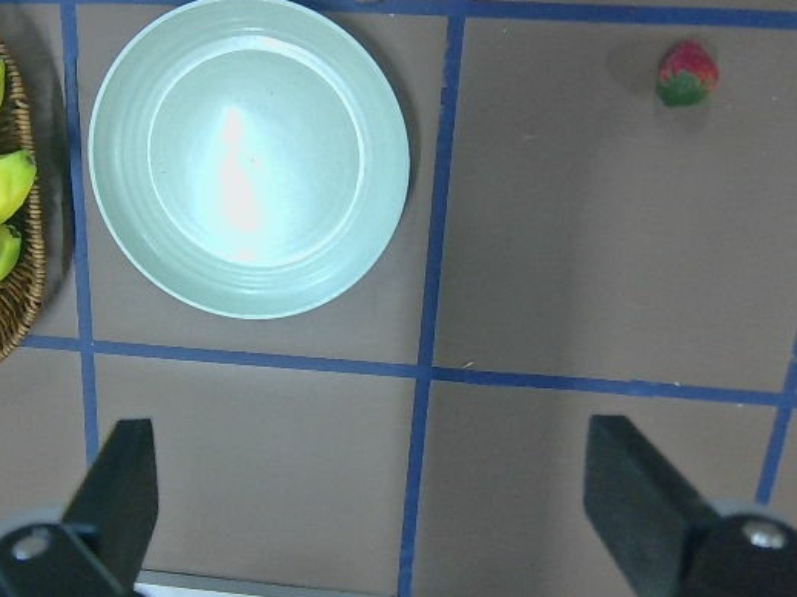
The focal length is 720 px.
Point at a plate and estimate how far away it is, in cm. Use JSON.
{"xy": [249, 140], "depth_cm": 44.8}
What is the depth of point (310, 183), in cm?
45.1
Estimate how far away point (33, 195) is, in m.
0.439
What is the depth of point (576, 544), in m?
0.516
